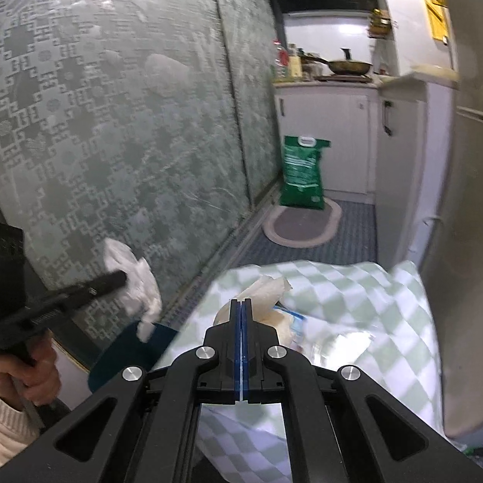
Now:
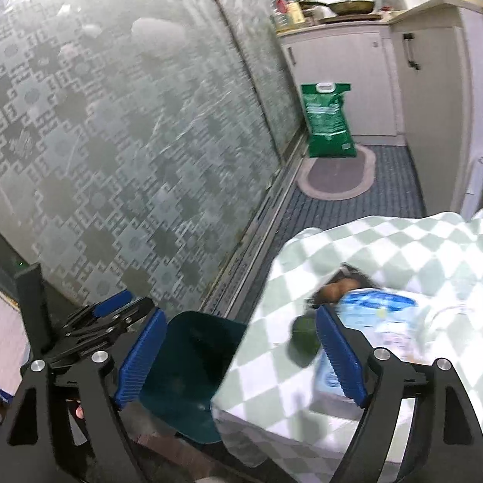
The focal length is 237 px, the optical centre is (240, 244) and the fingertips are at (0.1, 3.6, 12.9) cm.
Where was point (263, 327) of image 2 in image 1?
[196, 325]
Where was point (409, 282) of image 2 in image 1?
[314, 310]
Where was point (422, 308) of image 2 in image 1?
[320, 331]
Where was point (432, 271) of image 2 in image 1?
[336, 304]
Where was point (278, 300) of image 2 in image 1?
[210, 309]
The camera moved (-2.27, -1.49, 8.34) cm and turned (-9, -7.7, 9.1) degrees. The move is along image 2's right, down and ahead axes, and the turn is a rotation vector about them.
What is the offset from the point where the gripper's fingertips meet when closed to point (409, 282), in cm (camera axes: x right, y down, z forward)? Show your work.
In image 1: (314, 310)
Lens distortion: too large to triangulate
Depth ≈ 17.1 cm
Right of the camera ≈ 15.3 cm
Down from the camera ≈ 3.5 cm
Offset = (right, down, depth) - fingertips = (15.3, 3.5, 17.1) - (0.1, 3.6, 12.9) = (15.2, -0.1, 4.2) cm
Would the fingertips close on that exact spot? no
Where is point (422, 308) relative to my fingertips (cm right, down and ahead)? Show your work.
In image 1: (320, 331)
Lens distortion: too large to triangulate
Depth ≈ 15.5 cm
Right of the camera ≈ 15.8 cm
Down from the camera ≈ 5.6 cm
Offset = (right, down, depth) - fingertips = (15.8, 5.6, 15.5) - (0.1, 3.6, 12.9) = (15.7, 2.0, 2.6) cm
Would the fingertips close on that exact spot? no
